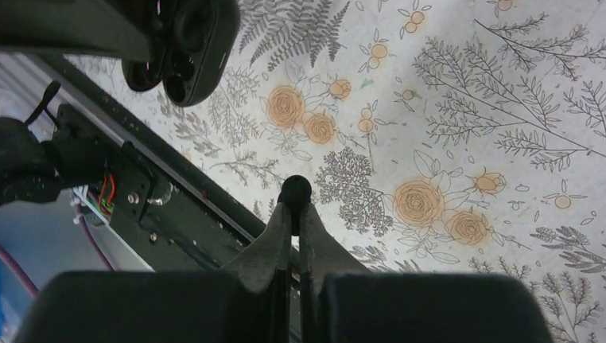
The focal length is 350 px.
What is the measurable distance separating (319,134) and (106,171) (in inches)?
11.63

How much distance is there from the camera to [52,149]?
38.4 centimetres

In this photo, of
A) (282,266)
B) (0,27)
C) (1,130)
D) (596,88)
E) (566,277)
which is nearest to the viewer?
(282,266)

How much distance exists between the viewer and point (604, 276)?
0.777 feet

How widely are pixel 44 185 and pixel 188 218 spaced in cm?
15.2

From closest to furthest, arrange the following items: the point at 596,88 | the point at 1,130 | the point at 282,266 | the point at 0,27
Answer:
1. the point at 282,266
2. the point at 0,27
3. the point at 596,88
4. the point at 1,130

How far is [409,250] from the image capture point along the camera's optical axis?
29.4 cm

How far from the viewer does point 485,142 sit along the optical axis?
256mm

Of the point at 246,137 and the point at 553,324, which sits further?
the point at 246,137

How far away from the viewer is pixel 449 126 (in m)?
0.27

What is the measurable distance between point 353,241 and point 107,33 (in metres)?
0.25

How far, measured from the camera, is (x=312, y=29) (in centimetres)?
30.2

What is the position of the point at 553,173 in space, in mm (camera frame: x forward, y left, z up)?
(240, -175, -1)

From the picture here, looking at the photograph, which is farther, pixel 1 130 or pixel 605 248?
pixel 1 130

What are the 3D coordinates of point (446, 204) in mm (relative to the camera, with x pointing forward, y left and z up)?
(275, -114, -27)

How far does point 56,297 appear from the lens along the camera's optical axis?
3.2cm

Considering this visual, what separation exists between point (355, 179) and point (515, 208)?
0.404ft

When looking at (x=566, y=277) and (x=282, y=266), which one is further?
(x=566, y=277)

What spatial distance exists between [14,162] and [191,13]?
0.975 feet

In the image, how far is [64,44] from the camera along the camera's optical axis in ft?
0.50

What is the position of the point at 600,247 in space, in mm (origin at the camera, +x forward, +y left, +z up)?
(235, -203, -52)

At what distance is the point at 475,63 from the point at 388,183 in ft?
0.37

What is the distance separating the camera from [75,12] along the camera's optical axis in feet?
0.47
